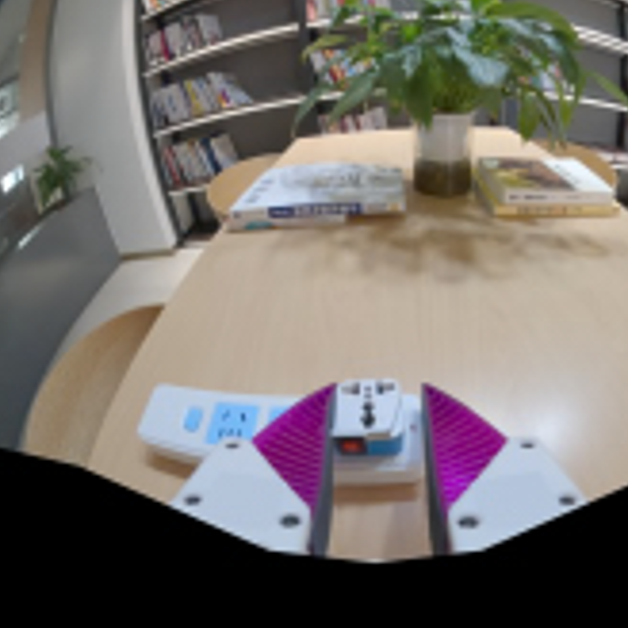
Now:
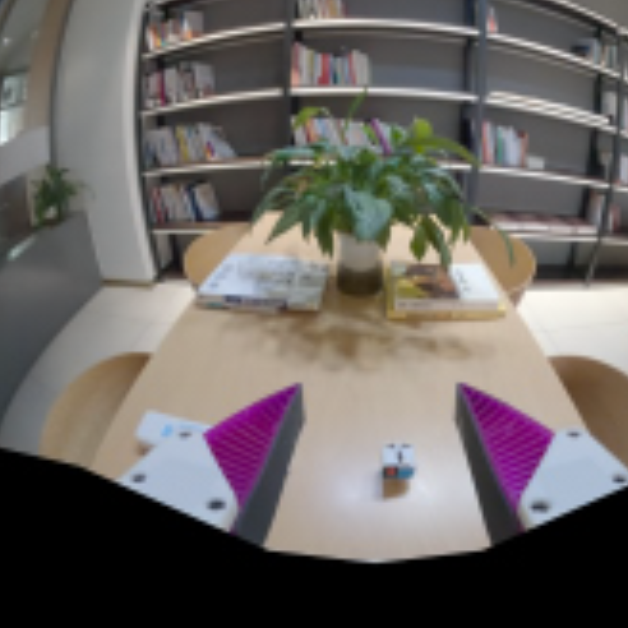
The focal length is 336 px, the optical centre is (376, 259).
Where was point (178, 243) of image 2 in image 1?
[197, 201]
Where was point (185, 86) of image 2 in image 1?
[190, 38]
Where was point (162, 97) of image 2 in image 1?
[166, 54]
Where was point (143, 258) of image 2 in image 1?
[162, 224]
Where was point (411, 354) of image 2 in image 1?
[543, 253]
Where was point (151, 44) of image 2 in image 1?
[148, 5]
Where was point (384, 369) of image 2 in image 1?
[521, 273]
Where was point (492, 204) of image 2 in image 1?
hidden
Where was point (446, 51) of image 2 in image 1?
out of view
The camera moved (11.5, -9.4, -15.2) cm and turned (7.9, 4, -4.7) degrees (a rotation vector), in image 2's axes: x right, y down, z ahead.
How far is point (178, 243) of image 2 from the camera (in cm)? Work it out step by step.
Match in image 1: (197, 201)
Lens distortion: too large to triangulate
Depth ≈ 235.6 cm
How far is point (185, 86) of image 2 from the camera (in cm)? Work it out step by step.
Match in image 1: (190, 38)
Lens distortion: too large to triangulate
Depth ≈ 165.6 cm
